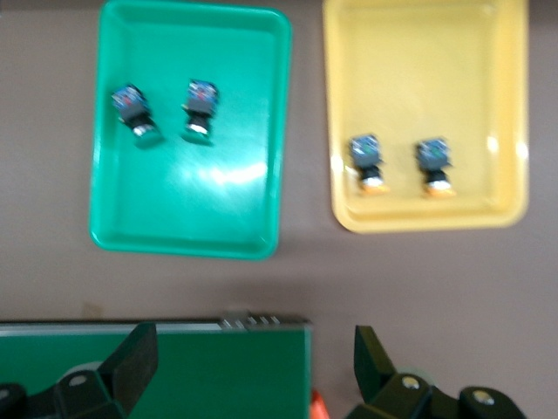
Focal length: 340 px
Input: What's the camera's distance to the long dark-green conveyor belt seen at (173, 371) (centimeters)?
Output: 41.3 cm.
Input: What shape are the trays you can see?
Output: Rectangular with rounded corners
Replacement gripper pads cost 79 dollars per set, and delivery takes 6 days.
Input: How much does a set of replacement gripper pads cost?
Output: A set of replacement gripper pads costs 79 dollars.
Input: For this image, determine the depth of the surface at (502, 56). Report lengths in centimeters.
Output: 46.7 cm.
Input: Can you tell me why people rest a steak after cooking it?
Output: Resting a steak helps it hold on to its juices when it is cut.
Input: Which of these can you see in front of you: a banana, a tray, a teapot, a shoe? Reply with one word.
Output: Tray
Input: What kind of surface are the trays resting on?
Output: A plain greyish-brown surface
Input: what is distance of the surface at (449, 126) to the camera
Report lengths in centimeters.
Output: 48.0 cm.
